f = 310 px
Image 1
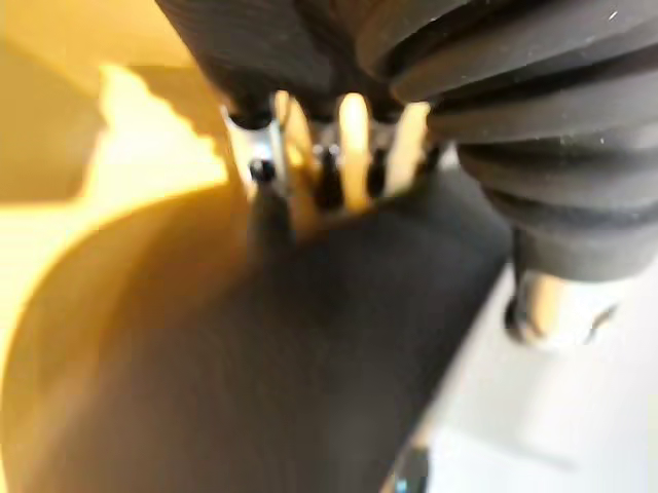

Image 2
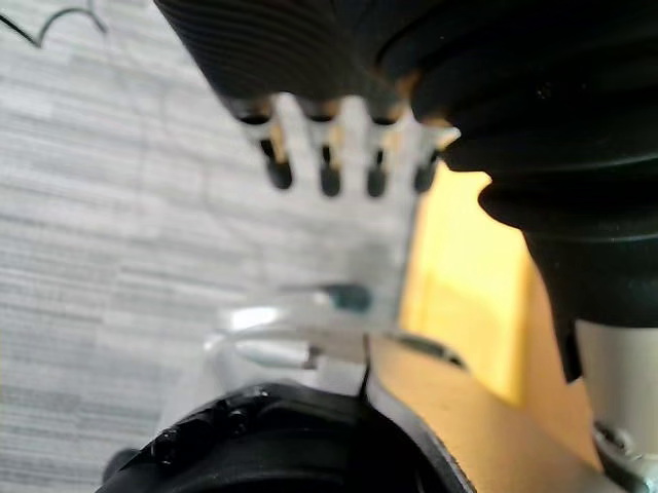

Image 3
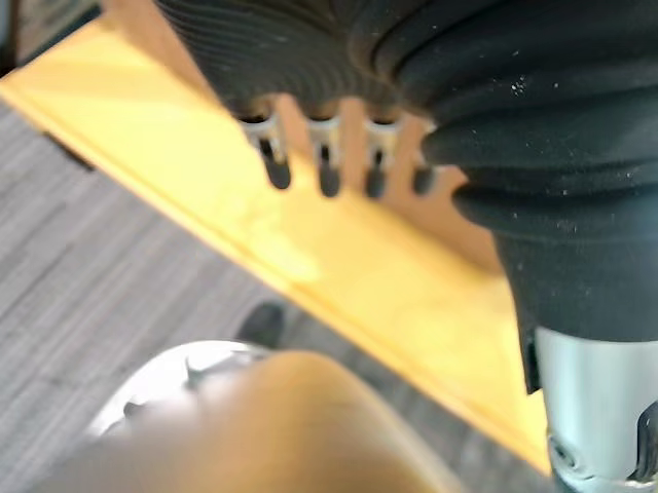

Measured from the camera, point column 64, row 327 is 462 mm away.
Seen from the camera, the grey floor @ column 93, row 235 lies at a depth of 499 mm.
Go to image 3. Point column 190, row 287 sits 511 mm from the camera.
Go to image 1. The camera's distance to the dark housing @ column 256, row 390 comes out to 70 mm.
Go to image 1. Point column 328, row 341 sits 81 mm from the camera.
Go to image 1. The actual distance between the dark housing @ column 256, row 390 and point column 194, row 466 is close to 17 mm.
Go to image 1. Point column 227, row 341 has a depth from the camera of 73 mm.
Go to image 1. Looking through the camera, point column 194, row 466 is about 59 mm away.
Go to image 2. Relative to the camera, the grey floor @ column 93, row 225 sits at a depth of 507 mm.
